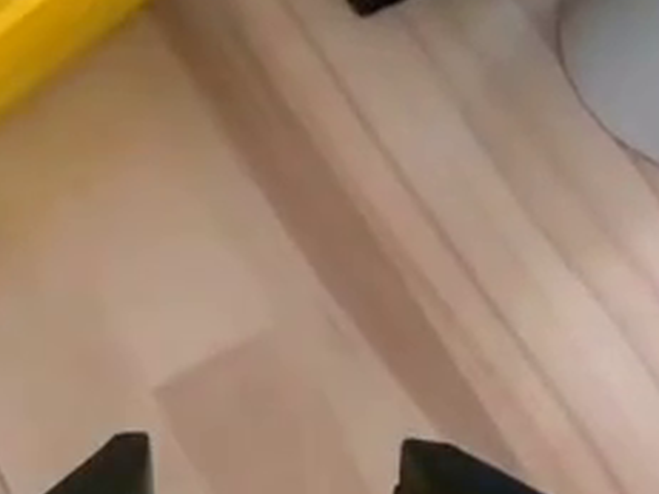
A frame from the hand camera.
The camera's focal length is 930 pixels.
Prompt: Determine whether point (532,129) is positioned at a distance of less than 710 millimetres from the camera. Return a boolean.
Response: true

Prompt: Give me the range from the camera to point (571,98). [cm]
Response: 36.8 centimetres or so.

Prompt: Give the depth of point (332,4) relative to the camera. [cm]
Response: Estimated at 34.1 centimetres.

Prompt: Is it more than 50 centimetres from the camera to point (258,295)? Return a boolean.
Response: false

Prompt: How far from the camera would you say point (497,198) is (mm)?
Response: Its depth is about 331 millimetres.

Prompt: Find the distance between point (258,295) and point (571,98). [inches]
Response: ~6.3 inches

